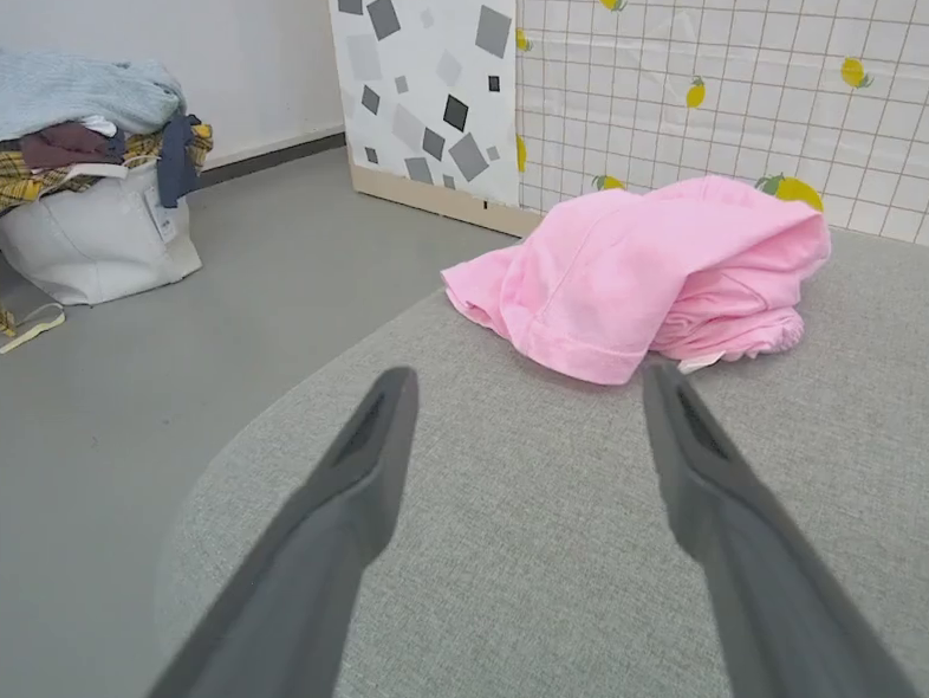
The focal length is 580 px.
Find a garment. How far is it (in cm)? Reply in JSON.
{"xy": [641, 275], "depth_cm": 28.7}
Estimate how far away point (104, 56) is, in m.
1.39
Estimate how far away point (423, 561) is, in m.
0.24
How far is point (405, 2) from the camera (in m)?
1.20
